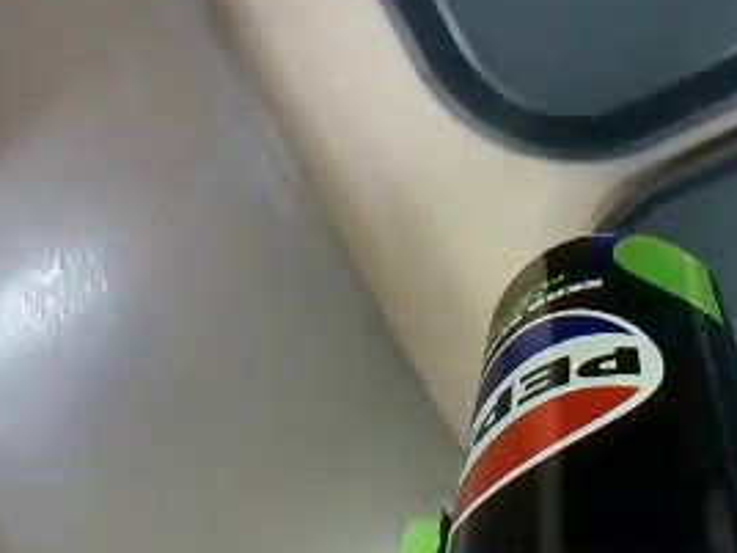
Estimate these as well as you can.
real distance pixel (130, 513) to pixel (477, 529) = 13.9 inches
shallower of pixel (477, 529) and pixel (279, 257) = pixel (477, 529)
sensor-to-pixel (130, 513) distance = 17.4 inches
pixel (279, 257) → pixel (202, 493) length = 4.7 inches
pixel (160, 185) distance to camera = 14.8 inches
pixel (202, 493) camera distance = 16.7 inches
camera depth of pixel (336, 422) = 15.4 inches
